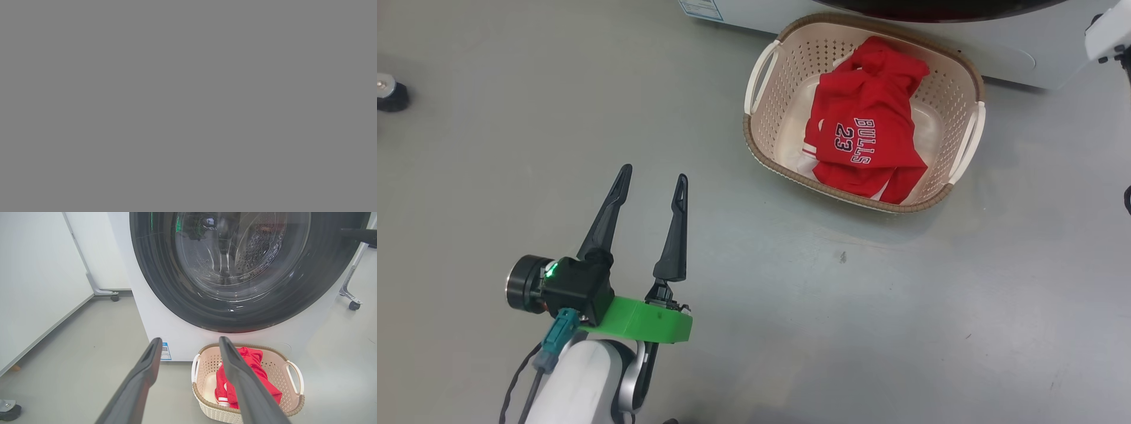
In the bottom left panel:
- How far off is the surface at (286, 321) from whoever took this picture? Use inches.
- 17.3 inches
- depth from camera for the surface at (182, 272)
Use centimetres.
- 38.4 centimetres
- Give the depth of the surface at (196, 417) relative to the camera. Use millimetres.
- 412 millimetres
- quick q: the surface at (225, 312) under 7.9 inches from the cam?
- No
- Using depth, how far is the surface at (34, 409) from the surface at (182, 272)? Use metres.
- 0.566 metres
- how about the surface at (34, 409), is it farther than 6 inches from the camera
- Yes
